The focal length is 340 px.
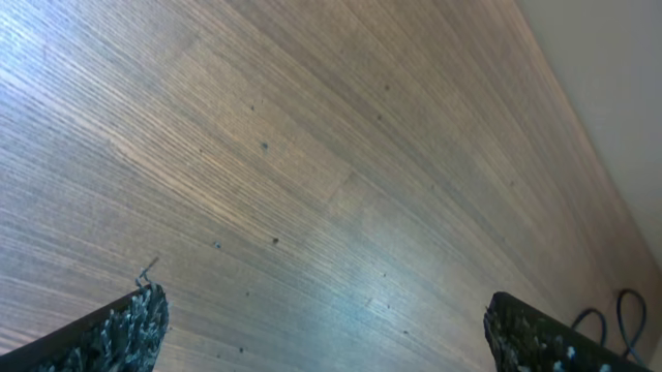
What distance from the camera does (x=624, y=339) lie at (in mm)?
678

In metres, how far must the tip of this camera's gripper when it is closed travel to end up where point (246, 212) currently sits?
0.19

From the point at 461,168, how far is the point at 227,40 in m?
0.28

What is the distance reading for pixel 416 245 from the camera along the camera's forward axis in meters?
0.36

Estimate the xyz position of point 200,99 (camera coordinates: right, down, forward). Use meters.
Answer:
(-0.095, -0.063, 0.242)

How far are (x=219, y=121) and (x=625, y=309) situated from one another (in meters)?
0.84

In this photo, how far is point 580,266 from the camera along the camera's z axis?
550 mm

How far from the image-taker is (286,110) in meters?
0.27

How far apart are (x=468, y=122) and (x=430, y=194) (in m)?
0.09

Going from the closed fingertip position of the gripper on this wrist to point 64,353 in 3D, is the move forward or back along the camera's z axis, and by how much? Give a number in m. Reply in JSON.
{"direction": "back", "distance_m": 0.035}

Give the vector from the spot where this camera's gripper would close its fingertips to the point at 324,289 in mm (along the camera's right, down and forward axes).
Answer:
(-6, 63, 220)

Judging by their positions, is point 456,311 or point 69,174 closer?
point 69,174

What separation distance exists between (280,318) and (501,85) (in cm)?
35.6

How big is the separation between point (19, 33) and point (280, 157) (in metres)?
0.17

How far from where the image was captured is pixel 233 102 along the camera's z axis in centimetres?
25.4

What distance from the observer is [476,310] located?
431 millimetres

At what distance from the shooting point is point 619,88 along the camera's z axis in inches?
16.28

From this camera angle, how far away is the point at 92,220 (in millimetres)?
221

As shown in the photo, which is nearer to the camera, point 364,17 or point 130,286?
point 130,286

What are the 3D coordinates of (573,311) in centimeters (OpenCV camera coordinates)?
(40.9, 21.1, 56.1)

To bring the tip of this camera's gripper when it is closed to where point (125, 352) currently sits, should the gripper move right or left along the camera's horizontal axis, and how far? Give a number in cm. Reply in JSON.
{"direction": "left", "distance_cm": 4.9}

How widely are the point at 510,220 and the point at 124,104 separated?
0.44 meters

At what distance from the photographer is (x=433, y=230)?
0.37 m

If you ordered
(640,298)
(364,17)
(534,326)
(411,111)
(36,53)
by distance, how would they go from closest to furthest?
(534,326)
(36,53)
(364,17)
(411,111)
(640,298)

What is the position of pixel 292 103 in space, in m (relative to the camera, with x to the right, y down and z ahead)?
(-0.032, -0.069, 0.276)

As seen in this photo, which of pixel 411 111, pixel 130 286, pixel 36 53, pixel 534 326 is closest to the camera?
pixel 534 326

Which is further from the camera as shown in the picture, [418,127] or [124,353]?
[418,127]
